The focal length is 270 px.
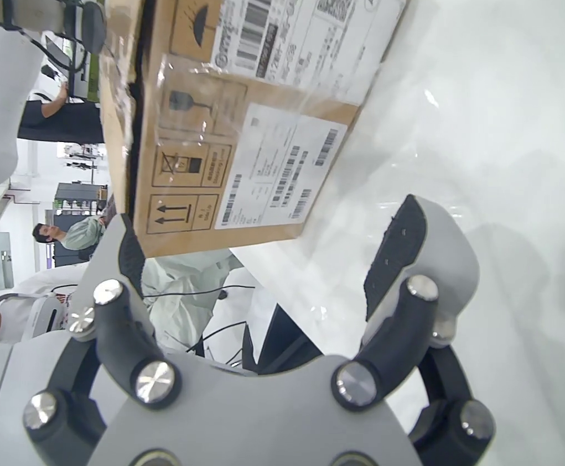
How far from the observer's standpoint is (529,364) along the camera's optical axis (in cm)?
14.4

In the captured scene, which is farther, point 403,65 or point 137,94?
point 403,65

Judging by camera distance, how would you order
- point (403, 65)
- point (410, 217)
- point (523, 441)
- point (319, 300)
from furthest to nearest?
point (319, 300)
point (403, 65)
point (523, 441)
point (410, 217)

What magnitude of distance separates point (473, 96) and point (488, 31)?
36 millimetres

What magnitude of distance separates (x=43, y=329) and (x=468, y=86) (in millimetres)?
1012

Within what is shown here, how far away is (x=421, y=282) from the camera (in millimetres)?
78

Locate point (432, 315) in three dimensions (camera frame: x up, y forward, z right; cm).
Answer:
(-2.2, 7.4, 3.9)

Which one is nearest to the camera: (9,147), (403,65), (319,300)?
(403,65)

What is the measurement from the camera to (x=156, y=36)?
110mm

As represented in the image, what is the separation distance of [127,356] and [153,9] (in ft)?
0.47

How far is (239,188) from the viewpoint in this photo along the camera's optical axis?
200 millimetres

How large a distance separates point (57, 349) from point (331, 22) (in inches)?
17.64

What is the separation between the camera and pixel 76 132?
155.4 cm

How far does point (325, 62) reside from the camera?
0.547 ft

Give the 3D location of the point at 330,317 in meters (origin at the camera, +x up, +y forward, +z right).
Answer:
(-0.079, 0.259, 0.042)

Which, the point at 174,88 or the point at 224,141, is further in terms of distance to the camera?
the point at 224,141

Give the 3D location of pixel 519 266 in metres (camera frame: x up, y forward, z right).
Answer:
(-0.018, 0.144, 0.125)

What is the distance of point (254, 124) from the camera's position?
0.561ft

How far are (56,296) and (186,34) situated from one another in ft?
3.12

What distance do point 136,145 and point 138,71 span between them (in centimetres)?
4.1

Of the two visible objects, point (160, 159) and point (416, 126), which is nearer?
point (160, 159)

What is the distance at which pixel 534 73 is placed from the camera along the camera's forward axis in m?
0.12

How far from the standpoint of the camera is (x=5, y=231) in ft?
13.66
